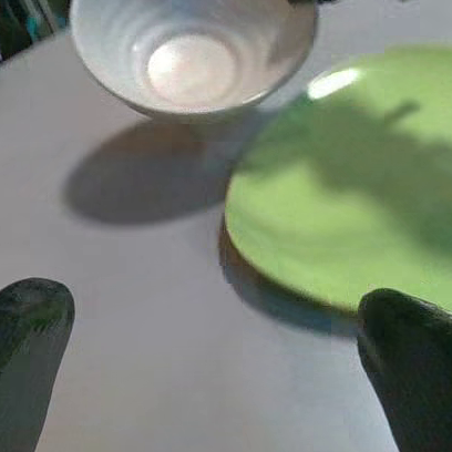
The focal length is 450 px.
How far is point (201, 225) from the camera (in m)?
0.277
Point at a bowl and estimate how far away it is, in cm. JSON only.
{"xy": [183, 60], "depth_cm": 33.3}
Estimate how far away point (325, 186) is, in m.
0.261
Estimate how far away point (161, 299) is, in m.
0.249
